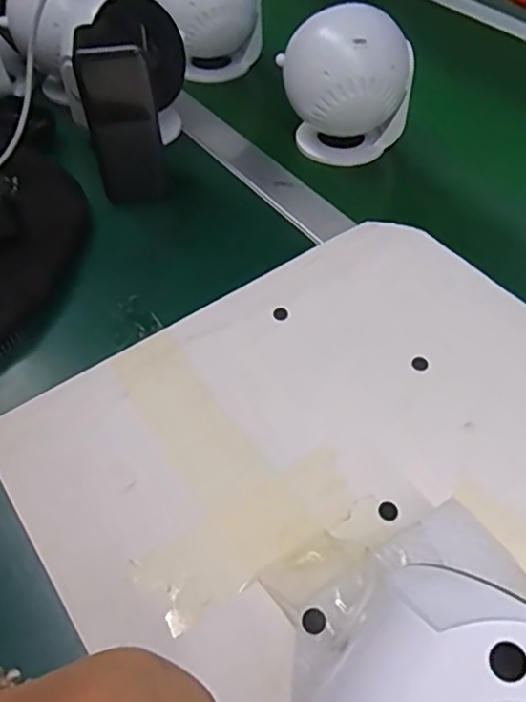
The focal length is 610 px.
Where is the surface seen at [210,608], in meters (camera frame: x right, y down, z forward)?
(-0.026, 0.126, 0.304)

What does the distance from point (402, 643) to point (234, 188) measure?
40.5cm

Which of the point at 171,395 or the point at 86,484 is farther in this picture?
the point at 171,395

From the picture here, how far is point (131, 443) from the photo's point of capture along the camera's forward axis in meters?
0.364

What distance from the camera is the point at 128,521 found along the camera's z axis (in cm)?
33.7

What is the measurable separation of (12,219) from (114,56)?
5.63 inches

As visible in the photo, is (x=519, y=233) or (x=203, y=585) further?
(x=519, y=233)

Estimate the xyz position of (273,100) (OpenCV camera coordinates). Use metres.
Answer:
(0.014, -0.318, 0.756)

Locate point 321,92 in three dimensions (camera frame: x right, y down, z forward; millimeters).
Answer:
(49, -216, 496)

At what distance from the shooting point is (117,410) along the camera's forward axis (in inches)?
14.90

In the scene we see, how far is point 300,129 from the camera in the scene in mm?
584

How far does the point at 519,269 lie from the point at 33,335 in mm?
1208

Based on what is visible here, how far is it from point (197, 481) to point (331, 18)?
381mm

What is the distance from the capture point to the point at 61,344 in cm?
41.4

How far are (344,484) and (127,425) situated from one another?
13.4 cm

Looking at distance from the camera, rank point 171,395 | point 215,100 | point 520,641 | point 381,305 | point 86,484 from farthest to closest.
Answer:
point 215,100 > point 381,305 > point 171,395 > point 86,484 > point 520,641

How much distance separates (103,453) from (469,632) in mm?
244

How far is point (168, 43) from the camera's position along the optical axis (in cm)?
54.7

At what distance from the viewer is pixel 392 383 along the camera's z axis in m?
0.395

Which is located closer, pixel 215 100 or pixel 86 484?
pixel 86 484

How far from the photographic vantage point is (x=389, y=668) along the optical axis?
0.179m

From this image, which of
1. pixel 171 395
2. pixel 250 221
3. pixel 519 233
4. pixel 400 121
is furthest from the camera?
pixel 519 233

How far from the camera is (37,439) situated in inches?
14.59
